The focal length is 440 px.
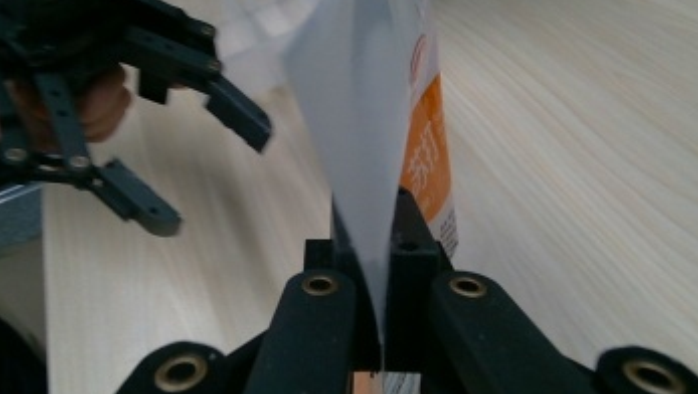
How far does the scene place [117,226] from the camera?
0.961 feet

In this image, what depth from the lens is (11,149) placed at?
164 millimetres

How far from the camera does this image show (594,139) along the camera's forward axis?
29.5 cm

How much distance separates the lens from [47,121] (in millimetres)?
198

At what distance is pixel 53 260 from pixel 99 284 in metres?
0.044

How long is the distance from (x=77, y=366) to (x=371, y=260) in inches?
9.51

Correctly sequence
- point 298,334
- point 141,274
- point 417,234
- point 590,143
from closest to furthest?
1. point 298,334
2. point 417,234
3. point 141,274
4. point 590,143

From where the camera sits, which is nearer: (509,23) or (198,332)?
(198,332)

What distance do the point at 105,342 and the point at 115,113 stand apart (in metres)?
0.132

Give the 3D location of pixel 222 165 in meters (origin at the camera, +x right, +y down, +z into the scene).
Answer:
(-0.093, -0.023, 0.314)

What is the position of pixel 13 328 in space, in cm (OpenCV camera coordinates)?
(-28.1, 11.0, 35.1)

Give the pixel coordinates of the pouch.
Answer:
(381,91)

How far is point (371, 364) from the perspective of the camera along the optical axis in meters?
0.080

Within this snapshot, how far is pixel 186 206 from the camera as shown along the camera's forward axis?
29.7cm

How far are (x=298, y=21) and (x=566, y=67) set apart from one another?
0.232 m

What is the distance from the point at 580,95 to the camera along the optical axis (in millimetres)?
319

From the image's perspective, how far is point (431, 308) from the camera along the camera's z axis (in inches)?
2.85
